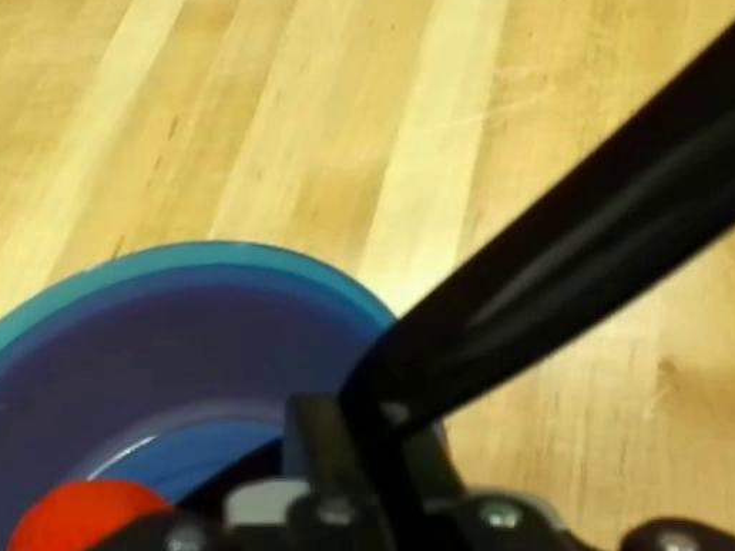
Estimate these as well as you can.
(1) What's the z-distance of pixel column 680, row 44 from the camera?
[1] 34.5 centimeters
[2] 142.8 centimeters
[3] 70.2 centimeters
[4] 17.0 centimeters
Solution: [1]
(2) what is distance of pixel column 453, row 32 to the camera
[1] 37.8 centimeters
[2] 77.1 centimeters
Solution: [1]
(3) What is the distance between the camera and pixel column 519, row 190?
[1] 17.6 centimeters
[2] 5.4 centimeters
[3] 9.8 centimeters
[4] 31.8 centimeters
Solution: [4]
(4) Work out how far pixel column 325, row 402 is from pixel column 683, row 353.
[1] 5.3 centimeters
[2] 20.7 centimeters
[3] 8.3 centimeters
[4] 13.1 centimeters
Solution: [4]
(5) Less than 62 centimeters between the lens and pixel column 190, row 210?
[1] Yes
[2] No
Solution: [1]
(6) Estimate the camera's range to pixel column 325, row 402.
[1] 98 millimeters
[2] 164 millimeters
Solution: [2]
